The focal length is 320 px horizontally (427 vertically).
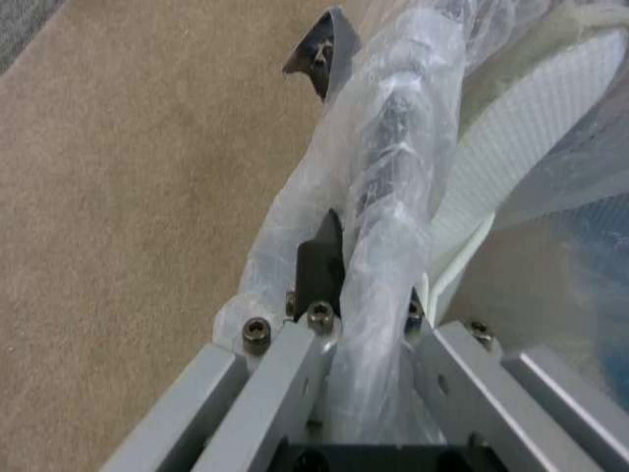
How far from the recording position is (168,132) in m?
0.42

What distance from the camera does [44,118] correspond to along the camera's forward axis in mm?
411

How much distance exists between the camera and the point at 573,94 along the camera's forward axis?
15.0 centimetres

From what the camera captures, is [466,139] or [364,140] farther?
[466,139]

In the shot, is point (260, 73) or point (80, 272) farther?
point (260, 73)

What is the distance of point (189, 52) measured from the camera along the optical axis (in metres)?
0.45

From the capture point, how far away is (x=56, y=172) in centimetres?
39.9

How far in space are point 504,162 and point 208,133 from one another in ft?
1.19

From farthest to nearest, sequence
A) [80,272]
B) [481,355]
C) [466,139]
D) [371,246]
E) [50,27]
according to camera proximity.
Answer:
[50,27] > [80,272] > [466,139] > [371,246] > [481,355]

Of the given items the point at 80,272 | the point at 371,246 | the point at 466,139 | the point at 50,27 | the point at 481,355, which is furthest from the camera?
the point at 50,27

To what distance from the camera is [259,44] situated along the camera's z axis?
0.46 m

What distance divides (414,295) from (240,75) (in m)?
0.41

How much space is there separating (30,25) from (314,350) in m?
0.58

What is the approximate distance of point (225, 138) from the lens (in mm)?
429

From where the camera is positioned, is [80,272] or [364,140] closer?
[364,140]

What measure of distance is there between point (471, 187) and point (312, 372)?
0.13 meters

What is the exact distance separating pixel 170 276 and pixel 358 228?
1.121ft

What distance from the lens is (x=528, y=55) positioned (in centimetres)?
14.0

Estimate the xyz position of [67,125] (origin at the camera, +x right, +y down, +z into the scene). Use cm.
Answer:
(-32.3, -11.1, 41.2)

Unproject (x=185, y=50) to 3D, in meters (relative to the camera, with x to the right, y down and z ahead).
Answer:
(-0.181, -0.200, 0.448)

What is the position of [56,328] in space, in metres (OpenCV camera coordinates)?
(-0.300, 0.079, 0.367)

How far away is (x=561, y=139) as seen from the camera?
179mm

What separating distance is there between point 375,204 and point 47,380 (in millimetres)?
427
